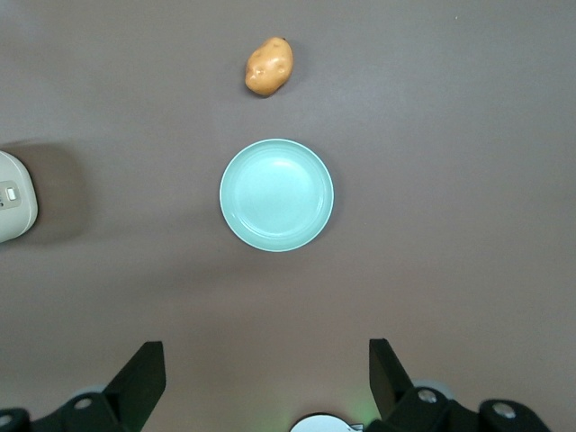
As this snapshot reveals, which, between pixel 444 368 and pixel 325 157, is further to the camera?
pixel 444 368

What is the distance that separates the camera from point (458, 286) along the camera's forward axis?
26.12 inches

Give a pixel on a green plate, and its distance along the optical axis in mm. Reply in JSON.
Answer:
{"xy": [276, 194], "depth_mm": 616}

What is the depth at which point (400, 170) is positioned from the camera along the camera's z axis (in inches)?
24.33

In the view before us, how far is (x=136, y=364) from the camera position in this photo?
0.117m

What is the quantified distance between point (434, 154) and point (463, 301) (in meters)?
0.294

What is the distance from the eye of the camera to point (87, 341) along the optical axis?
68.5 cm

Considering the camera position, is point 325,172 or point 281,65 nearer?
point 281,65

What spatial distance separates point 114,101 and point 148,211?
19.9 cm

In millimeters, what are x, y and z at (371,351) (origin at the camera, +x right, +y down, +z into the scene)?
(30, 51, 131)

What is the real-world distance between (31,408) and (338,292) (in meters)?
0.682

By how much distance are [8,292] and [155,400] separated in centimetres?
73.5

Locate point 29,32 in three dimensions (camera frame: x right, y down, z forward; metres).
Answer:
(-0.436, -0.305, 0.571)

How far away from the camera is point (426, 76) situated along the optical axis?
1.923 ft

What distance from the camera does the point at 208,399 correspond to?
28.04 inches

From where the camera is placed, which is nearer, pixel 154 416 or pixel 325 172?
pixel 325 172

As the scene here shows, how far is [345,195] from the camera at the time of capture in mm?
627

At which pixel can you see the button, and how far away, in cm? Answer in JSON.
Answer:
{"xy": [9, 194], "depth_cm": 54.9}

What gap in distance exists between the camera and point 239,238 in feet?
2.104
